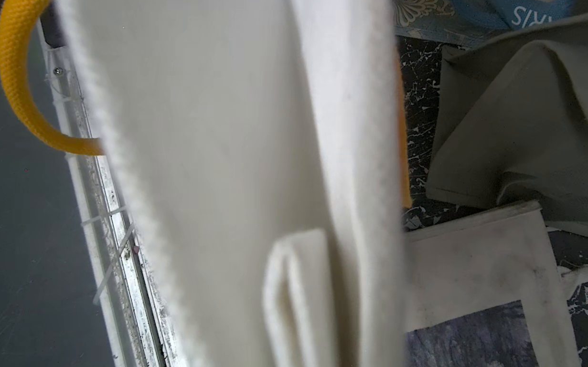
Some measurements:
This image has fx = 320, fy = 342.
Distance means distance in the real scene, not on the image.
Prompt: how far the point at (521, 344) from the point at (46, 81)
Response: 0.624 meters or so.

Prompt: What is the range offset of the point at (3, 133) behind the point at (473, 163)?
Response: Looks like 0.064 meters.

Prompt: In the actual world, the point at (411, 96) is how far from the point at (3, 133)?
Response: Roughly 0.484 meters in a straight line.

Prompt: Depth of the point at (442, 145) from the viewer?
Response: Close to 0.345 meters.

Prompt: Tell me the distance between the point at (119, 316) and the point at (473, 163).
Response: Around 0.419 meters.

